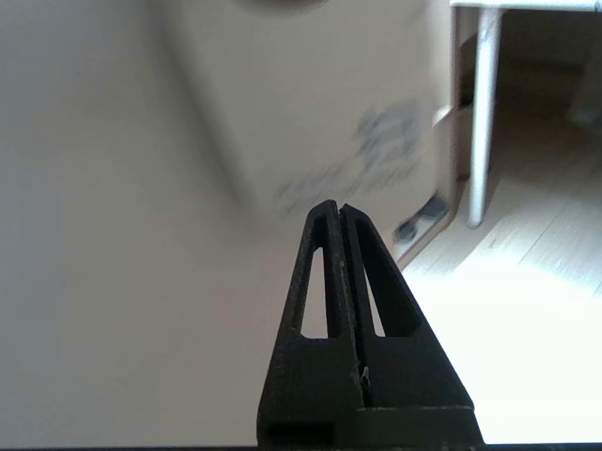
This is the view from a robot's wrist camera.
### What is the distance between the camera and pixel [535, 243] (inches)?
Approximately 48.4 in.

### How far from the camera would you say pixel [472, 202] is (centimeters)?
About 127.3 cm from the camera.

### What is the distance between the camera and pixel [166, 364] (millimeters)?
286 mm from the camera.

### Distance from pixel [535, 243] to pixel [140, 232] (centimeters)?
About 128.2 cm, straight-line.

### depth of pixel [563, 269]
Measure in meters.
Maybe 1.145 m.

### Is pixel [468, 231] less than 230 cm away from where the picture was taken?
Yes

